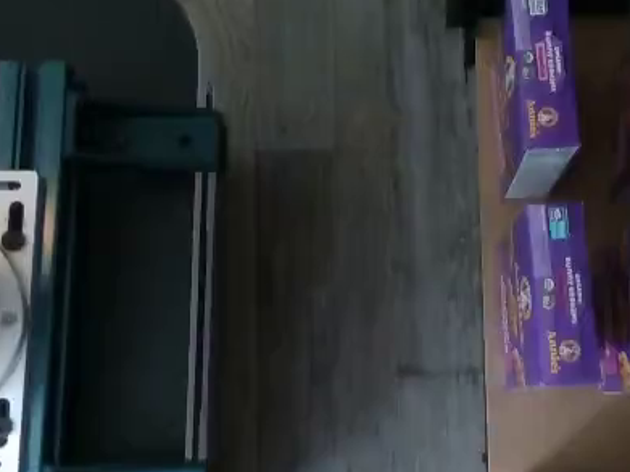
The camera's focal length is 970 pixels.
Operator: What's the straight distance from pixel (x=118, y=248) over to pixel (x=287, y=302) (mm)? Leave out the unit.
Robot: 348
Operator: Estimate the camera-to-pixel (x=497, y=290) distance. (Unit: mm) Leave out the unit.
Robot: 937
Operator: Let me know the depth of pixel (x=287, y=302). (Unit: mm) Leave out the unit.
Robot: 1036
